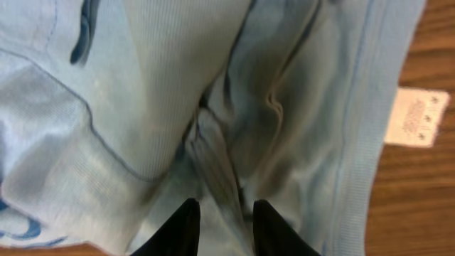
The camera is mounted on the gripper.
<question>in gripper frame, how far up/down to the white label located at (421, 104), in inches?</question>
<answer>up 1.5 in</answer>
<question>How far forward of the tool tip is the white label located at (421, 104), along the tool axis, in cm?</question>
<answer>~2.9 cm</answer>
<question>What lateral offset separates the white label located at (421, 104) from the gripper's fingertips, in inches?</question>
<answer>right 3.5 in</answer>
